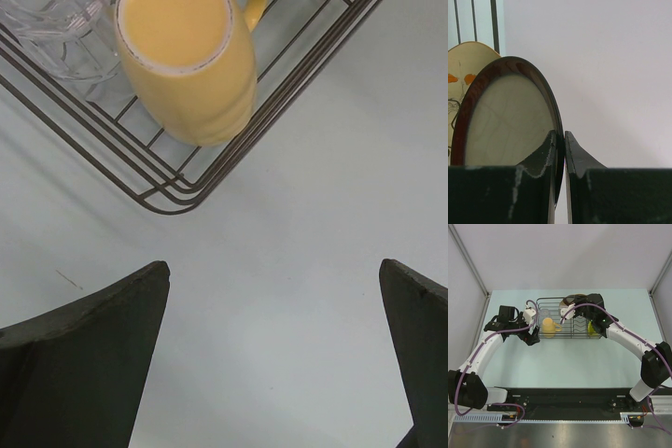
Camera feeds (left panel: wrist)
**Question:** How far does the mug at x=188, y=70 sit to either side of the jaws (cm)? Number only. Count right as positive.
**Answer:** -4.1

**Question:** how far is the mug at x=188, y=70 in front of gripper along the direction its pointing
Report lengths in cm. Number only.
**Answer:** 9.4

